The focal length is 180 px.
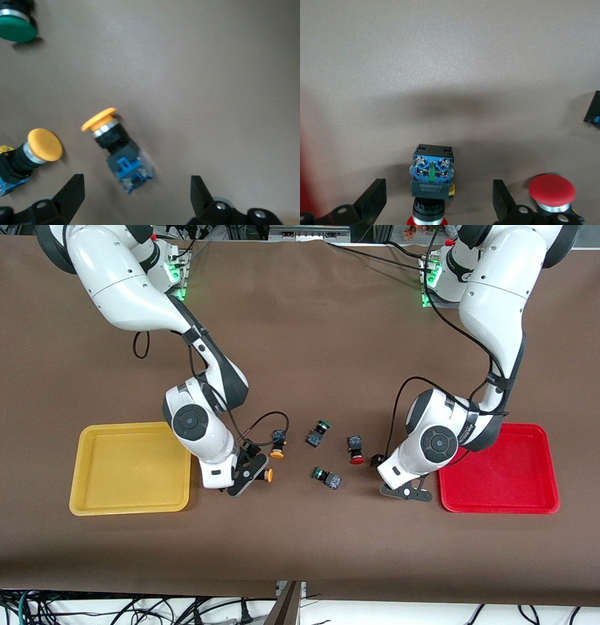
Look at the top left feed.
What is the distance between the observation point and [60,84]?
0.202m

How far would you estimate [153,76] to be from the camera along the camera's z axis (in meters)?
0.202

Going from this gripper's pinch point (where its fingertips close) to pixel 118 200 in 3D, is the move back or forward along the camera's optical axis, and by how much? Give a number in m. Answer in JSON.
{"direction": "forward", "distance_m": 0.036}

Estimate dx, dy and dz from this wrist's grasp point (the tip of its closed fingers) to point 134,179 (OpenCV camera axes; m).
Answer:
(-0.005, 0.001, 0.001)

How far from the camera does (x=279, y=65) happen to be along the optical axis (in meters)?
0.201

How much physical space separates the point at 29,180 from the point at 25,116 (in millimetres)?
72

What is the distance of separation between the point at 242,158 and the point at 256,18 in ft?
0.522

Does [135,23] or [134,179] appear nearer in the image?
[134,179]

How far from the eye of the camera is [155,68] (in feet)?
0.662

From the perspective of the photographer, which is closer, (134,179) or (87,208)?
(134,179)

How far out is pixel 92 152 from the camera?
200mm

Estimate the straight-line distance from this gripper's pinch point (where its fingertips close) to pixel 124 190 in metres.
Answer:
0.048

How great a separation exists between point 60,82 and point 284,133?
256mm

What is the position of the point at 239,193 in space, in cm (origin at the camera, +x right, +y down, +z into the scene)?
(9.6, 8.8, 19.8)

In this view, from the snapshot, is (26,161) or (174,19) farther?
(174,19)

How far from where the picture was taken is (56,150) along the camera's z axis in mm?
182

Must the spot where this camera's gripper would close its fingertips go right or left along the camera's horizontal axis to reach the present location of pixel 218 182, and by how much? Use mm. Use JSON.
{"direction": "right", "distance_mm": 85}

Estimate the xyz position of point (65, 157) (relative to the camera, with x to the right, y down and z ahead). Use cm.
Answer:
(-9.5, 4.9, 20.0)

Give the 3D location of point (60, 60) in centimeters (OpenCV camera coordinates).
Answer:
(-10.1, -5.9, 20.2)

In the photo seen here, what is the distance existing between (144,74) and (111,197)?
0.141m

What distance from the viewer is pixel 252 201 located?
197 millimetres

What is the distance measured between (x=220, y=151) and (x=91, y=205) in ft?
0.507

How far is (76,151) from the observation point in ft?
0.657

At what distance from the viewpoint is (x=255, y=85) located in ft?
0.658
